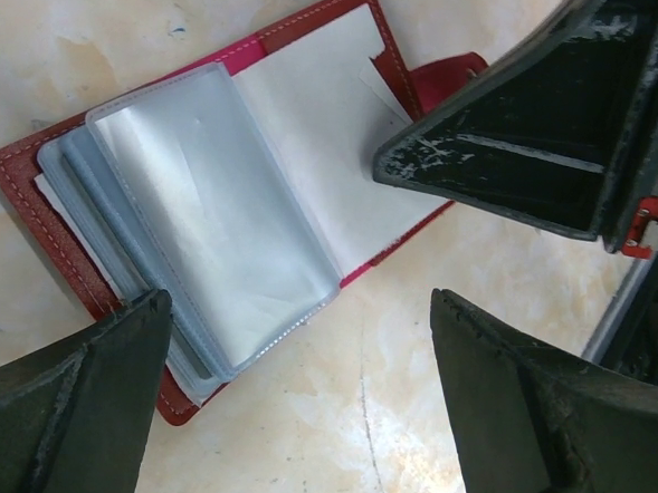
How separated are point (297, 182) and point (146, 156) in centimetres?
6.4

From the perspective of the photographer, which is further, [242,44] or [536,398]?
[242,44]

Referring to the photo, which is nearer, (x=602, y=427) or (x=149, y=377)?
(x=602, y=427)

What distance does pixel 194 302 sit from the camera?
152 mm

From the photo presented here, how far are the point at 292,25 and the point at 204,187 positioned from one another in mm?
77

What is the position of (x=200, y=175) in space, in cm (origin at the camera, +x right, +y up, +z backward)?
(-4.1, 2.3, -15.2)

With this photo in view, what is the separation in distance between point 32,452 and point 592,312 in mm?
318

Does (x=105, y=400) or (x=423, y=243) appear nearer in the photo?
(x=105, y=400)

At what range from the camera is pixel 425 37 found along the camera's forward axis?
233 mm

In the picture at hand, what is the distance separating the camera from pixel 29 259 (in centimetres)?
14.1

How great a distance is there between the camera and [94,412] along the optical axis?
93 millimetres

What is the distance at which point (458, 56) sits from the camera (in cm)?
24.3

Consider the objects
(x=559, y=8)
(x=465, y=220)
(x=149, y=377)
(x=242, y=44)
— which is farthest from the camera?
(x=465, y=220)

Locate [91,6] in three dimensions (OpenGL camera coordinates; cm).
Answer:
(-7.8, 7.9, -15.1)

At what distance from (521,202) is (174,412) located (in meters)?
0.139

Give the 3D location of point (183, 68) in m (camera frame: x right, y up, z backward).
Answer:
(-0.052, 0.063, -0.168)

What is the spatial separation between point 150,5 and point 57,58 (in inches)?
1.48

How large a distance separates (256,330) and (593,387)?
0.352ft

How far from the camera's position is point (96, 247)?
14.6 centimetres

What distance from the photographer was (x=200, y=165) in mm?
152

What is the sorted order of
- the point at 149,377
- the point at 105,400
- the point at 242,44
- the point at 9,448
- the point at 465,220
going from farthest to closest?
the point at 465,220 → the point at 242,44 → the point at 149,377 → the point at 105,400 → the point at 9,448

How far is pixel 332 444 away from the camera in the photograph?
0.202 m

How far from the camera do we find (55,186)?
0.458 feet
